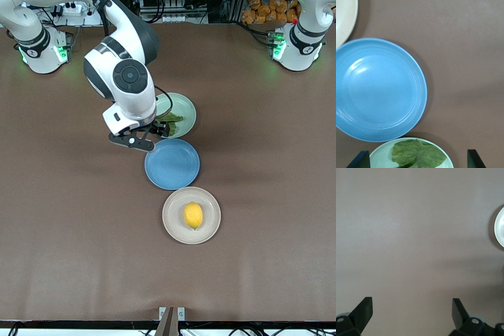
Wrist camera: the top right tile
In the plane at right angles to the fingers, the tool must move to align with the lettuce at [413, 160] by 2.3 centimeters to the left and 11.3 centimeters down.
